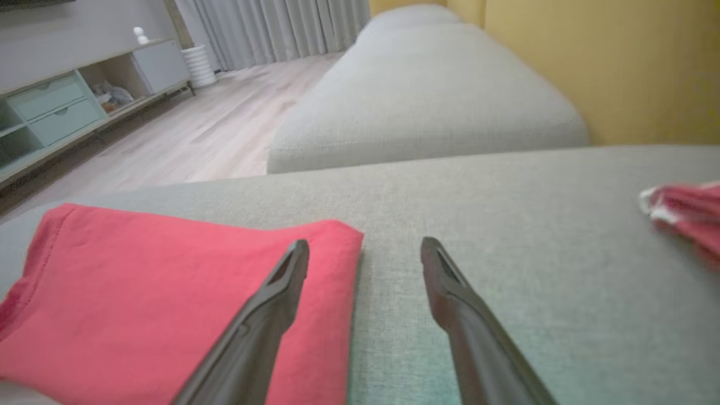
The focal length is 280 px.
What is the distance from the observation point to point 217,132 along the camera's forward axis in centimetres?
165.0

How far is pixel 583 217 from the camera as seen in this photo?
192 millimetres

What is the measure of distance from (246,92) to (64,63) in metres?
1.21

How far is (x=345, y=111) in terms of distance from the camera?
504 mm

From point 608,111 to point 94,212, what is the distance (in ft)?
2.12

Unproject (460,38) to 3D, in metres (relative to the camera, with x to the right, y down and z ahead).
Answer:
(0.308, -0.573, 0.835)

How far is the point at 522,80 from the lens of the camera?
0.50 metres

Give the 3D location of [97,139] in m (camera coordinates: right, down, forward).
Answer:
(-2.006, -0.655, 2.030)

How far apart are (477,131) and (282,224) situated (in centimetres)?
33.3

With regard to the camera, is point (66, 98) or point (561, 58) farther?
point (66, 98)

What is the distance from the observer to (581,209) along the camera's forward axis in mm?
199

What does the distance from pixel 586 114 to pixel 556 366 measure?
1.740 feet

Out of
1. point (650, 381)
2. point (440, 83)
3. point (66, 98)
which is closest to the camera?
point (650, 381)

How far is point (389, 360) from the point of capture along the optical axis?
5.32 inches

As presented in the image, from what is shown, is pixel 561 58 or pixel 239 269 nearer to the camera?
pixel 239 269

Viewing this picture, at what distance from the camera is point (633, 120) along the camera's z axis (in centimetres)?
38.6

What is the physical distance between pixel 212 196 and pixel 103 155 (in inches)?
82.16

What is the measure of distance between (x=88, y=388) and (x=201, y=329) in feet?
0.17

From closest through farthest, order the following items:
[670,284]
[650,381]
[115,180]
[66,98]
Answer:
[650,381] → [670,284] → [115,180] → [66,98]

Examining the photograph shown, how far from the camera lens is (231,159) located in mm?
1306

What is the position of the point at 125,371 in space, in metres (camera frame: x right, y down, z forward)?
(-0.109, 0.068, 0.123)

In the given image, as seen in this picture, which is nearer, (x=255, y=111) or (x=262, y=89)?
(x=255, y=111)

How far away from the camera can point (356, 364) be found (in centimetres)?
13.6
